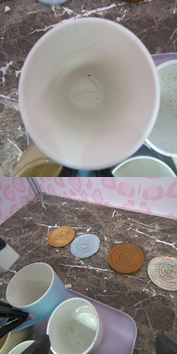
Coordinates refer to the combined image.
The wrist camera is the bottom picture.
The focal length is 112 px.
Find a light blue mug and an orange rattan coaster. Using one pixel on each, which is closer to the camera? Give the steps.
Light blue mug: at (40, 288), depth ≈ 24.7 cm
Orange rattan coaster: at (61, 236), depth ≈ 43.0 cm
Comparison: 24.7 < 43.0
Closer: light blue mug
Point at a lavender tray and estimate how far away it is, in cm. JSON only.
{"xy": [117, 331], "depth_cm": 25.7}
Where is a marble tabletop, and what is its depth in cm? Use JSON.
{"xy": [150, 220], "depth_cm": 42.4}
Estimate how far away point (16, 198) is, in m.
0.603
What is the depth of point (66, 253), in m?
0.395
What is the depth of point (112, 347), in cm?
24.5
